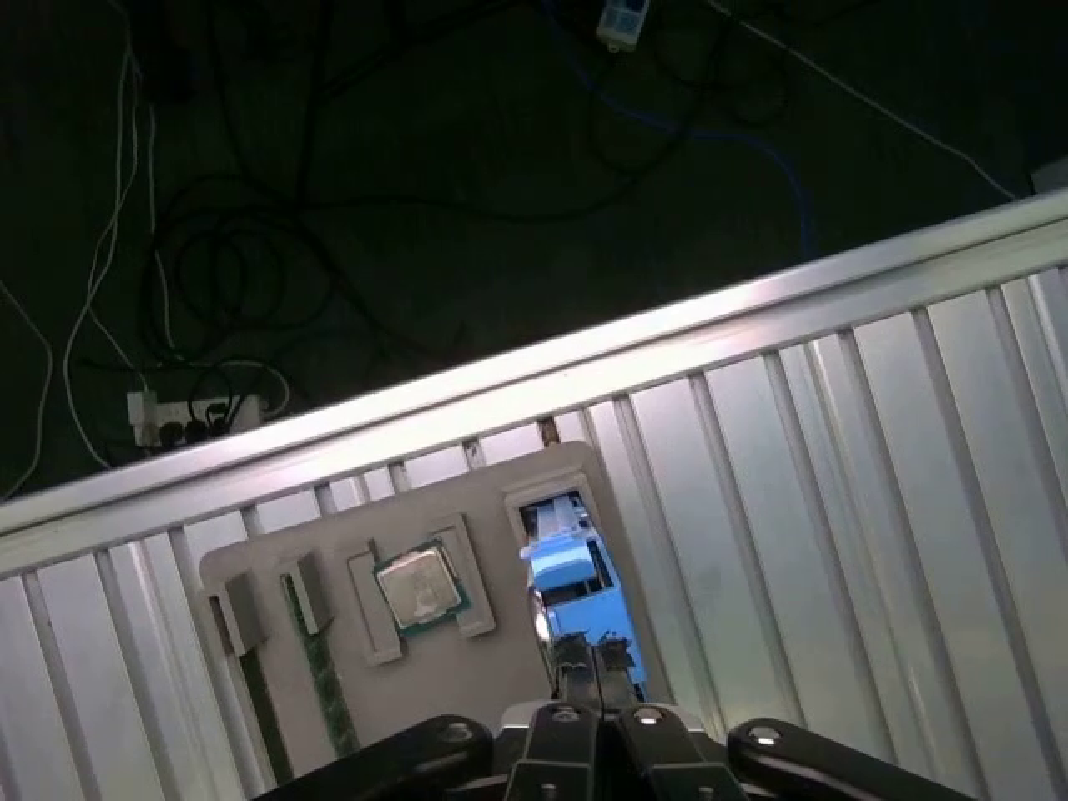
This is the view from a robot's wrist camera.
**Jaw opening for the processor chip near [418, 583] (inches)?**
1.3 inches

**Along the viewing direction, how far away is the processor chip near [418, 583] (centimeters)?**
31.6 centimeters

